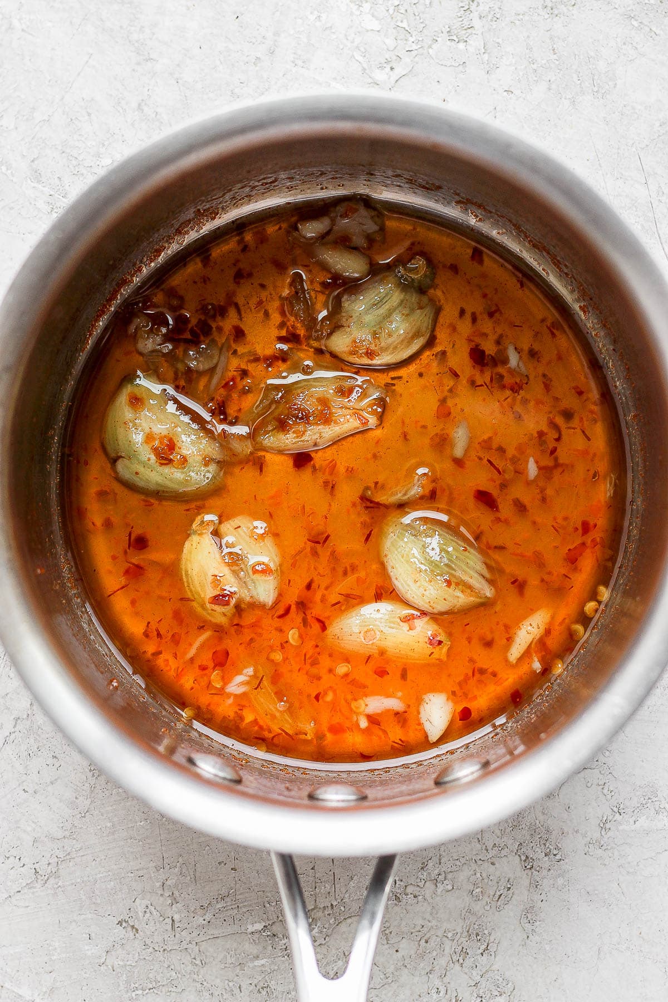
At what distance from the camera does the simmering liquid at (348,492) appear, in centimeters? 24.7 centimeters
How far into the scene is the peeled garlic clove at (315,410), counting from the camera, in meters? 0.245 meters
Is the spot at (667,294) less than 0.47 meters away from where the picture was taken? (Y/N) Y
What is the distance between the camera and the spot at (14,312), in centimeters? 21.0 centimeters
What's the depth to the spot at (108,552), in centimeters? 25.2 centimeters
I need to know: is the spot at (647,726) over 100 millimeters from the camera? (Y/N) Y
